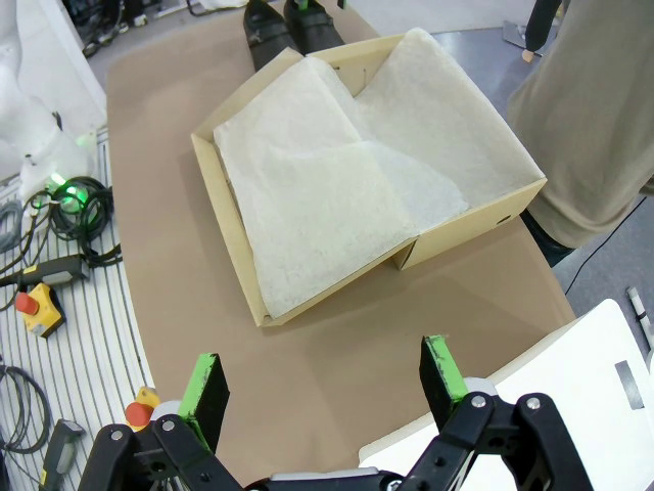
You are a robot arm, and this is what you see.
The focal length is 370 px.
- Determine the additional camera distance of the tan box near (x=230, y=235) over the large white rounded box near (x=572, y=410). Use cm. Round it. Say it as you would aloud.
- fourteen centimetres
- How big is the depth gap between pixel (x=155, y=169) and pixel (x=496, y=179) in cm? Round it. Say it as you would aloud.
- nine centimetres
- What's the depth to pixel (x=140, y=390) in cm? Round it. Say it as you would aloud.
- fifty-one centimetres
